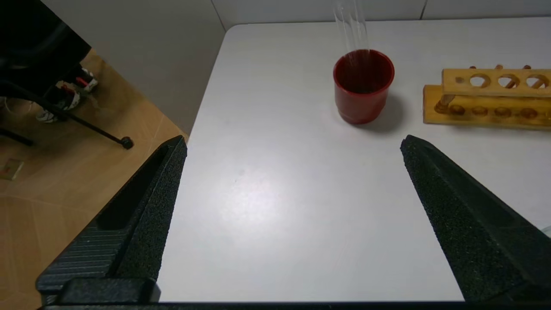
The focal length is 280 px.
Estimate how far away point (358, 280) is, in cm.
36.5
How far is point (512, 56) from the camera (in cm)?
44.7
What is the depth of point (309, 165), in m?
0.445
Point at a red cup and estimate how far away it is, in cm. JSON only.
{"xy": [364, 68], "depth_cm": 42.6}
